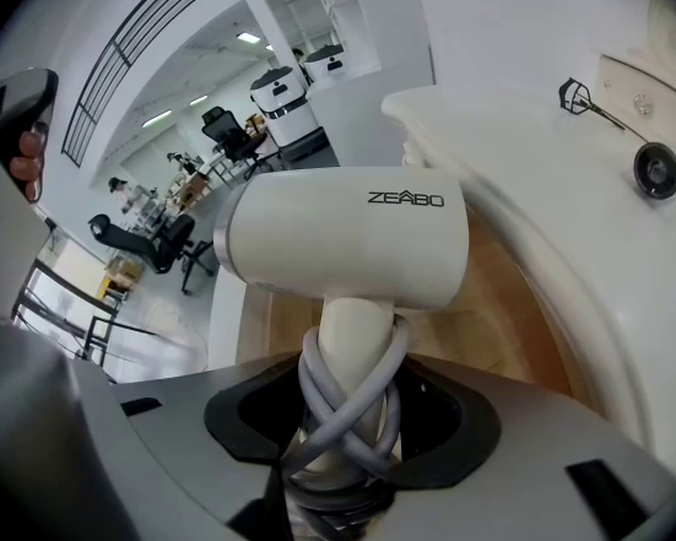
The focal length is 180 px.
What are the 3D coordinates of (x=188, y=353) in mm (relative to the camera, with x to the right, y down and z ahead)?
(-1204, 674, 1209)

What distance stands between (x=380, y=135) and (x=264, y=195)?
3.237 ft

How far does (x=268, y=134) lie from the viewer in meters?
2.182

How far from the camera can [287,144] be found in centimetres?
187.8

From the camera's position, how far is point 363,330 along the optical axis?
78 mm

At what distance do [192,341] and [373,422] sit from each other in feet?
5.730

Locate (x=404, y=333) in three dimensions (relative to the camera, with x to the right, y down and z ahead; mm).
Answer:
(30, 29, 81)

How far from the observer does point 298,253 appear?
0.256 ft

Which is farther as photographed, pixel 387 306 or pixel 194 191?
pixel 194 191

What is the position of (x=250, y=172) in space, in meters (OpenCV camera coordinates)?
(-1.245, -1.371, 2.307)

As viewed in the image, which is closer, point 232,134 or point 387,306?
point 387,306

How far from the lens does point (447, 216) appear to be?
6.4cm

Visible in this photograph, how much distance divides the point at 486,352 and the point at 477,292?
0.062 meters

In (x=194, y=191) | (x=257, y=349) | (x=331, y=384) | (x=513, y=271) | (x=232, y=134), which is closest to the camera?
(x=331, y=384)

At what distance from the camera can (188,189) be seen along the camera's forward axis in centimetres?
285.5

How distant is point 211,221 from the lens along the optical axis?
85.64 inches

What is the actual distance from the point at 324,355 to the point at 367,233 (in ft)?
0.183

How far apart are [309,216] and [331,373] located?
0.223 ft

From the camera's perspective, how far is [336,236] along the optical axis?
73mm

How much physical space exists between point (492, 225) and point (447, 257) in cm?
4.8

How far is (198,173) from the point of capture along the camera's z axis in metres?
2.940

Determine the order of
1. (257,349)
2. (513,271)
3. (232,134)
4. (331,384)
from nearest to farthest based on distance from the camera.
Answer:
1. (331,384)
2. (257,349)
3. (513,271)
4. (232,134)

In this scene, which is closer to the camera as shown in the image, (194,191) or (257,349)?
(257,349)
